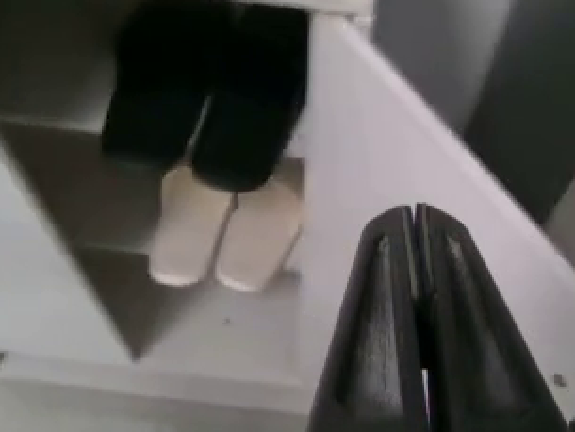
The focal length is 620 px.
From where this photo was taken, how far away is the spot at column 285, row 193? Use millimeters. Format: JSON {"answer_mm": 749}
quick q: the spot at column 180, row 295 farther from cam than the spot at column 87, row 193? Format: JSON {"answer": true}
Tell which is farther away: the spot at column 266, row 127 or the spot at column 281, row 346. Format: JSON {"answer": "spot at column 281, row 346"}
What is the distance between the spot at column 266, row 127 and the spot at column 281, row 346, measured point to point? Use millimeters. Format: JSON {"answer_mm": 539}
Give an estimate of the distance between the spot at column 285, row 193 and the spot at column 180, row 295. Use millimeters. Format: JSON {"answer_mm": 375}
